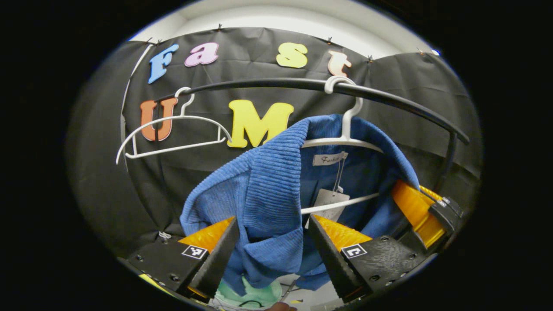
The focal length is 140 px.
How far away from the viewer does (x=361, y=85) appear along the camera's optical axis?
27.77 inches

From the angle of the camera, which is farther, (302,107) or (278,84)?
(302,107)

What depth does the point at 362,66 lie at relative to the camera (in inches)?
25.61

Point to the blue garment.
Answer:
(268, 190)

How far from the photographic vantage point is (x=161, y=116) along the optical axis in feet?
1.866

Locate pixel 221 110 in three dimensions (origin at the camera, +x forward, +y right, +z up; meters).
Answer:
(0.657, -0.285, 0.267)

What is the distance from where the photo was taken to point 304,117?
0.743m

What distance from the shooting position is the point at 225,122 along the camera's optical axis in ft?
2.241

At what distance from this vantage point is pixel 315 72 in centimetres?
65.0

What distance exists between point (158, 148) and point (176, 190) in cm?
35.5

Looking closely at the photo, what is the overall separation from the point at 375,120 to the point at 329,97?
1.119ft

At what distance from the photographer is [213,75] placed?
22.42 inches

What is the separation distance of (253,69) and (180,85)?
42.3 cm

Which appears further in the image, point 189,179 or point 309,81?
point 189,179

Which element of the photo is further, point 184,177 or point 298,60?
point 184,177

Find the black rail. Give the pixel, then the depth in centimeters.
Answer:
[303, 85], 15.3 centimeters

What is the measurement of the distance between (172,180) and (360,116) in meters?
1.311

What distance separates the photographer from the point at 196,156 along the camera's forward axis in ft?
2.295

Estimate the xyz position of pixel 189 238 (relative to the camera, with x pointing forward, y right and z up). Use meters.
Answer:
(0.074, -0.069, -0.074)

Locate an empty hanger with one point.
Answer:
(172, 136)
